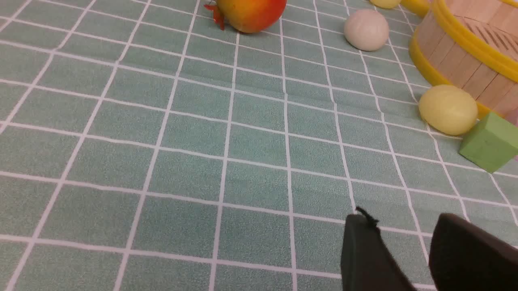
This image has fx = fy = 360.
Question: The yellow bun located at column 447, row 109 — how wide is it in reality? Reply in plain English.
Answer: Probably around 52 mm.

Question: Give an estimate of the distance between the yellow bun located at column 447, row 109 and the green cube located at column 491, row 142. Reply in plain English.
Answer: I'd say 45 mm.

